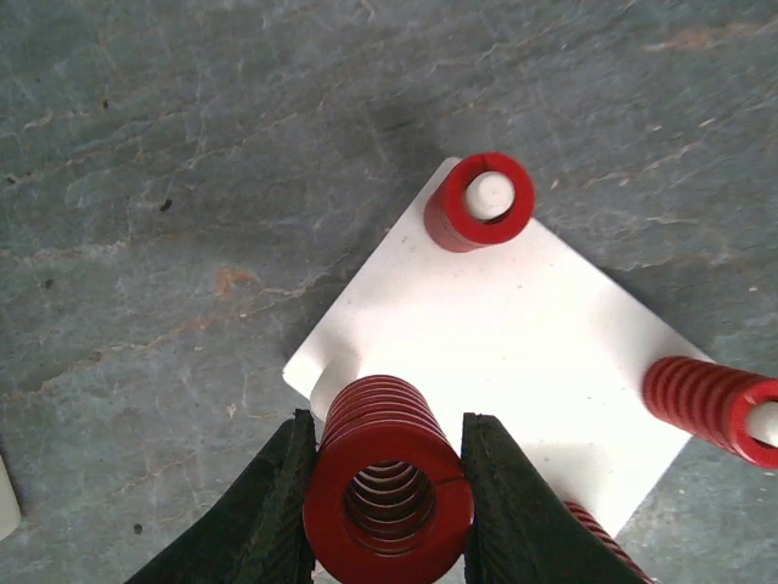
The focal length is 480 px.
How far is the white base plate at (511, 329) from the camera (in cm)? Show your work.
Physical size ≈ 15.9 cm
Edges: (364, 265), (652, 485)
Apparent size = √((652 − 364)² + (485 − 265)²) = 362 px
Depth = focal length × physical size ÷ apparent size = 480 × 15.9 ÷ 362 = 21.1 cm
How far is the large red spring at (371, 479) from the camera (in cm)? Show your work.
Physical size ≈ 2.7 cm
Edges: (311, 479), (466, 479)
Apparent size = 466 − 311 = 155 px
Depth = focal length × physical size ÷ apparent size = 480 × 2.7 ÷ 155 = 8.4 cm
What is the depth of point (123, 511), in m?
0.219
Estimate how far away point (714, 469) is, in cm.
23.4
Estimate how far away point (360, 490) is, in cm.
9.7
